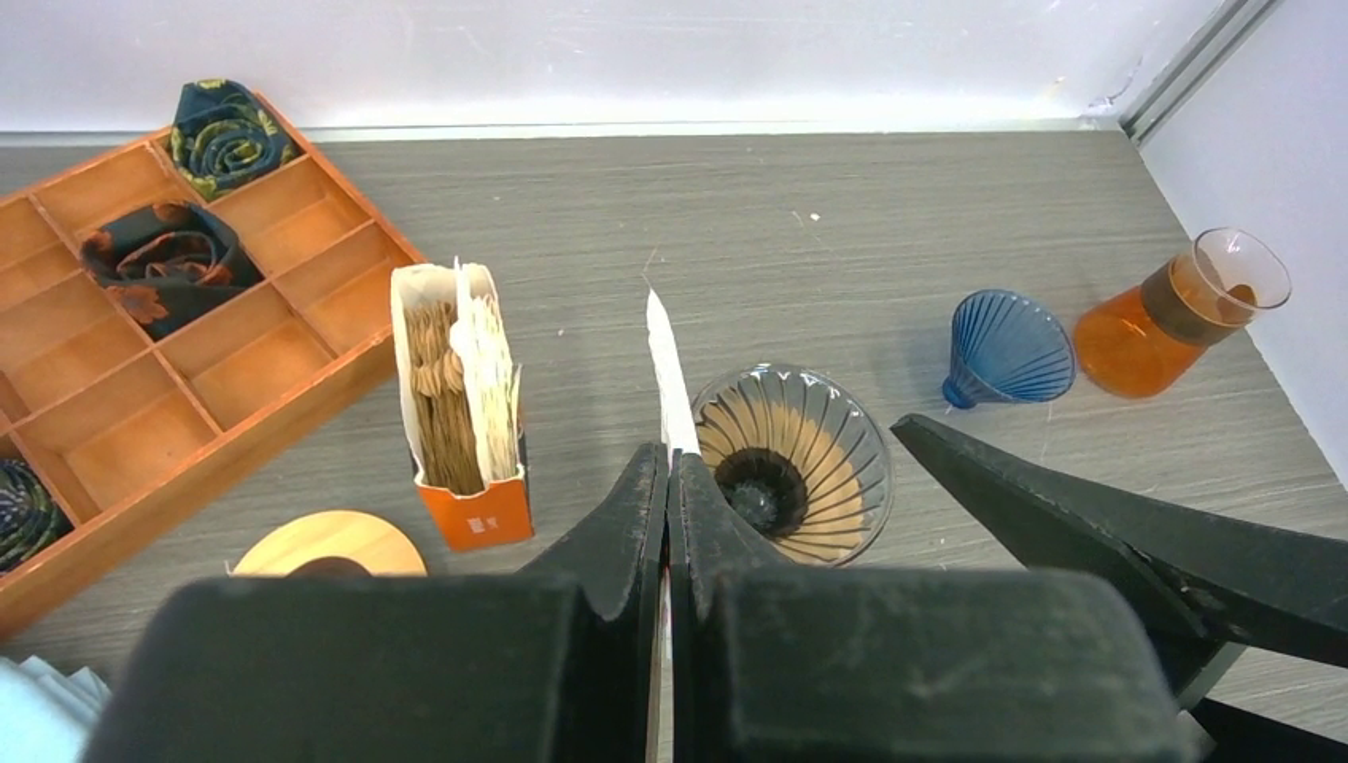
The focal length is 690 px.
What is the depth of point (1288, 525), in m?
0.548
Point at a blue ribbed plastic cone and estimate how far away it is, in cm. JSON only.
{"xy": [1013, 358], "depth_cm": 52.4}
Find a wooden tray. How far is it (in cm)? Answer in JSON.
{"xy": [142, 420], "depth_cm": 45.9}
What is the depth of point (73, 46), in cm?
52.1
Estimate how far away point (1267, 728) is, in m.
0.148
